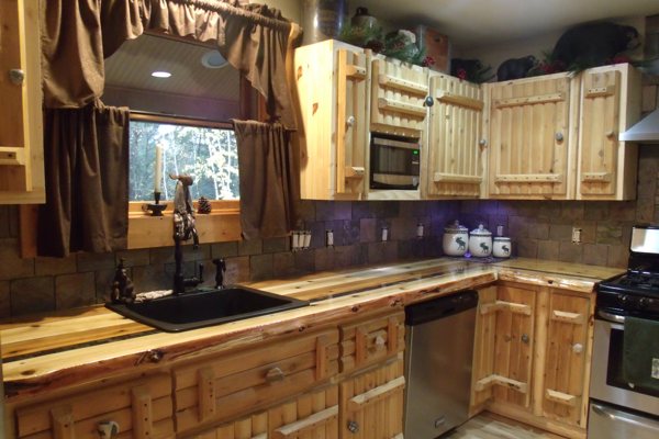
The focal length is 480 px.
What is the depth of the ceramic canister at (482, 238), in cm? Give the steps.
Edge pixels: (480, 223), (480, 257)
True span ≈ 25.5 cm
Span in pixels = 257 − 223 = 34 px
Distance from the camera = focal length × true span ÷ span in pixels = 480 × 25.5 ÷ 34 = 360.0 cm
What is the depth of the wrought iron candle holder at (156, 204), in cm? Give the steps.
Edge pixels: (156, 191), (156, 216)
True span ≈ 11.3 cm
Span in pixels = 216 − 191 = 25 px
Distance from the camera = focal length × true span ÷ span in pixels = 480 × 11.3 ÷ 25 = 217.0 cm
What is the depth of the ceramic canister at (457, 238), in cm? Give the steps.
Edge pixels: (456, 220), (455, 256)
True span ≈ 27.3 cm
Span in pixels = √((456 − 455)² + (256 − 220)²) = 36 px
Distance from the camera = focal length × true span ÷ span in pixels = 480 × 27.3 ÷ 36 = 364.0 cm
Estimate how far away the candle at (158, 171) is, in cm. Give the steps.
Edge pixels: (159, 144), (157, 192)
True span ≈ 21.2 cm
Span in pixels = √((159 − 157)² + (192 − 144)²) = 48 px
Distance from the camera = focal length × true span ÷ span in pixels = 480 × 21.2 ÷ 48 = 212.0 cm
